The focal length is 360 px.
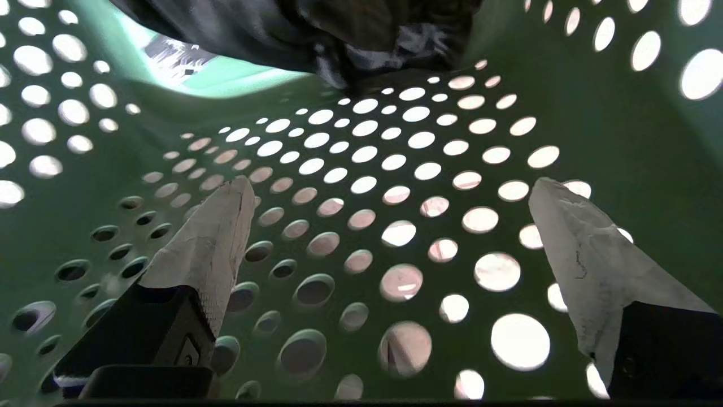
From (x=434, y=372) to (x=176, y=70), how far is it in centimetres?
32.4

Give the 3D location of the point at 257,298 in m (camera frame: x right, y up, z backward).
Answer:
(-0.051, -0.047, -0.180)

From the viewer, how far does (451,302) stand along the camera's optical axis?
5.92 inches

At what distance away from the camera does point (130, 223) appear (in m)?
0.261

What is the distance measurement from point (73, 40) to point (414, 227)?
293 mm

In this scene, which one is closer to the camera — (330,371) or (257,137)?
(330,371)

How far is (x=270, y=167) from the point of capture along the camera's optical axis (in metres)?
0.266

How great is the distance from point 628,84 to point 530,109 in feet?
0.228

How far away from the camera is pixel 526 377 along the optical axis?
0.124 m

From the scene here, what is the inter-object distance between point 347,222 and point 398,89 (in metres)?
0.135

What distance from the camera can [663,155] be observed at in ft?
0.415

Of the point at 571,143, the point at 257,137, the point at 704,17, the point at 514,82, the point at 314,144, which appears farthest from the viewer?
the point at 257,137

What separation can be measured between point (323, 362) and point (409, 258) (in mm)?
59

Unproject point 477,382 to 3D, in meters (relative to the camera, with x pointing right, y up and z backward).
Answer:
(0.040, -0.062, -0.128)

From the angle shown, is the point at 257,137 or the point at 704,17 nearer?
the point at 704,17

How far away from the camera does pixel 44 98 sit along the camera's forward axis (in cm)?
25.5

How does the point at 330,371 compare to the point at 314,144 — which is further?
the point at 314,144

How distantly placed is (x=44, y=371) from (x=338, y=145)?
0.200 meters

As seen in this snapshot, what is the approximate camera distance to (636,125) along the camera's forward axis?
138 mm

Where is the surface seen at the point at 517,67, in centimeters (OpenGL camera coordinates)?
(9.5, 8.2, -22.5)

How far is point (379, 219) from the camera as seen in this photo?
19.6 cm

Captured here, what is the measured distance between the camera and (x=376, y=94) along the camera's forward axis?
29.2 centimetres

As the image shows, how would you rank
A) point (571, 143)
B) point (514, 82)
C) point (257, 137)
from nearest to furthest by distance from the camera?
1. point (571, 143)
2. point (514, 82)
3. point (257, 137)
